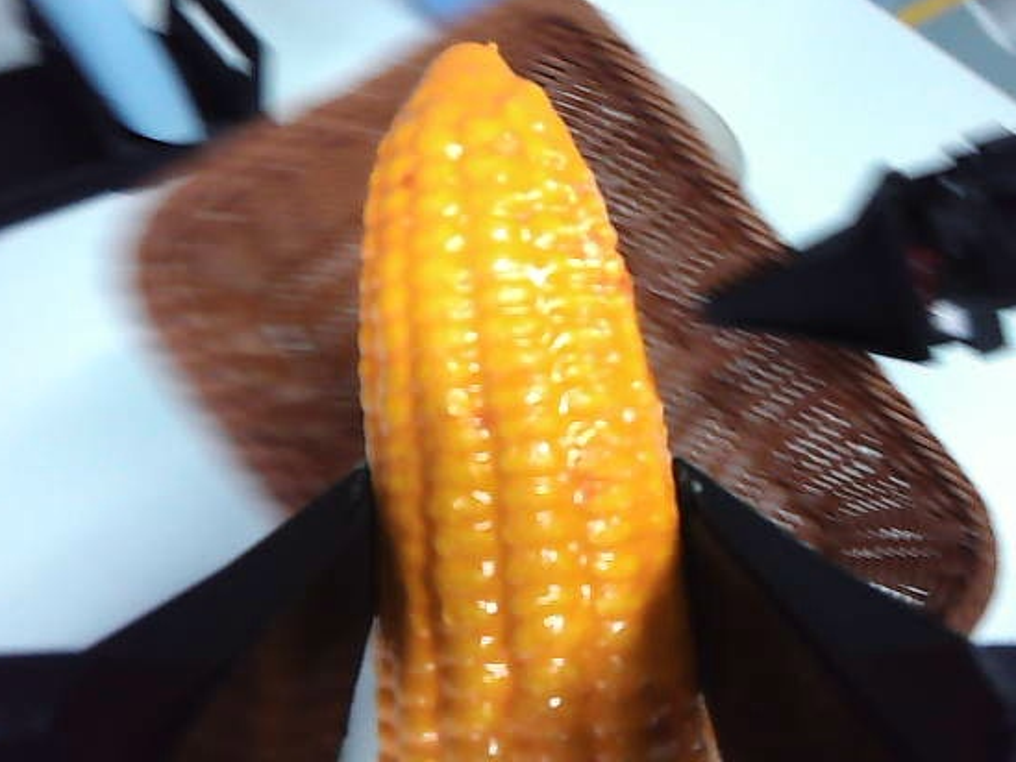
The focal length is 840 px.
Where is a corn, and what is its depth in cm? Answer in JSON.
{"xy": [535, 642], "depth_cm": 10.1}
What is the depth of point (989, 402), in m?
0.592
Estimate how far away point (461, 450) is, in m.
0.105
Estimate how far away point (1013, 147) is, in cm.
28.4
